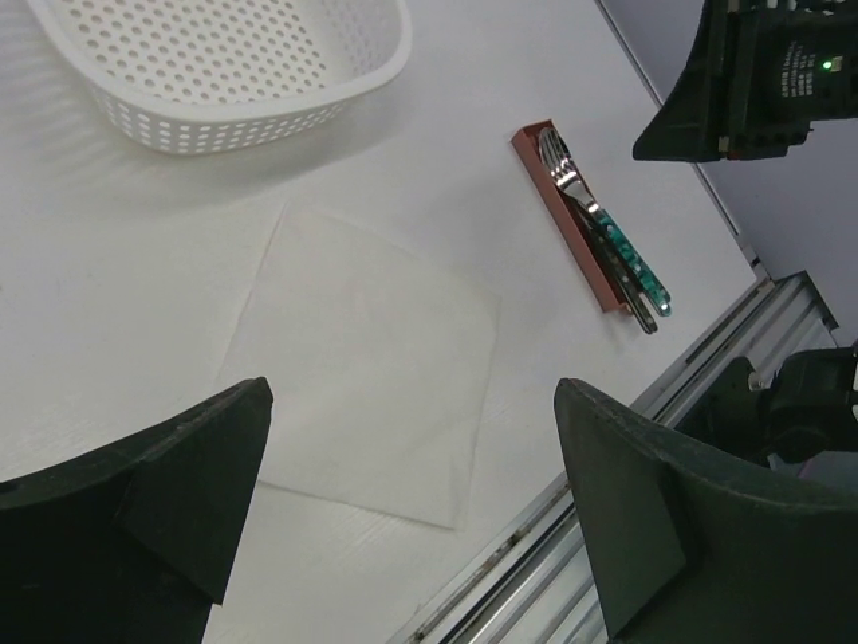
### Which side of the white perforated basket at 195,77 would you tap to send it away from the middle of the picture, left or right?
right

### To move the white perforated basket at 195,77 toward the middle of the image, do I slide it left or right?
right

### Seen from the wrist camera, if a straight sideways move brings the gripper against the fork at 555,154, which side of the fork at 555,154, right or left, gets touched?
left

